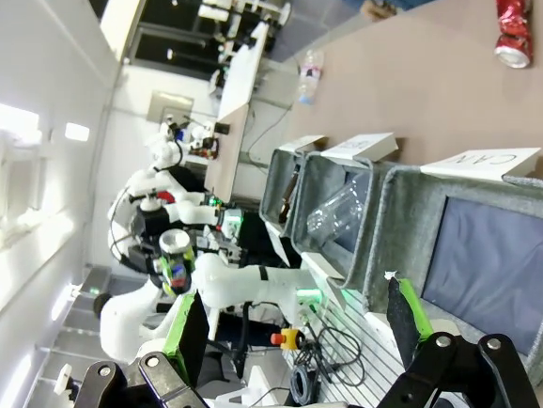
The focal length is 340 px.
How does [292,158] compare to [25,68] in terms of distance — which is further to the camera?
[25,68]

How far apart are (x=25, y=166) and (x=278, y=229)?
2.755 metres

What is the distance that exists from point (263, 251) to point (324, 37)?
211.5cm

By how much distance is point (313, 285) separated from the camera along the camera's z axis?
1.019 m

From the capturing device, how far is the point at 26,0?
1856 mm

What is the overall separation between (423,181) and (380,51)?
38.7 cm

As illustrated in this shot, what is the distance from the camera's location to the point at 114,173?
16.368ft

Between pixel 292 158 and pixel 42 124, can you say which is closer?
pixel 292 158

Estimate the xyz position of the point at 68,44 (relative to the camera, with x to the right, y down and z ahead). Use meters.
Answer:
(-2.202, -1.730, 2.949)

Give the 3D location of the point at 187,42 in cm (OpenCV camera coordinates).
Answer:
(-128.2, -244.3, 468.8)

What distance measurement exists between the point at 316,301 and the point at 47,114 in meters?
3.228

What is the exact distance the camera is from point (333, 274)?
23.83 inches

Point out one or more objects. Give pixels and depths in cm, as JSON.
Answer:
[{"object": "red can", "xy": [513, 21], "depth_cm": 31.7}]

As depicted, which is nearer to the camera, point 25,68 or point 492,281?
point 492,281

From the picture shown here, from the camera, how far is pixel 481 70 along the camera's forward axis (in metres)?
0.417

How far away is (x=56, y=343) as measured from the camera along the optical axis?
120.85 inches

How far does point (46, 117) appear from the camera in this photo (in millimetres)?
2805

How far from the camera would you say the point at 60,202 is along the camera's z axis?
3.491 meters
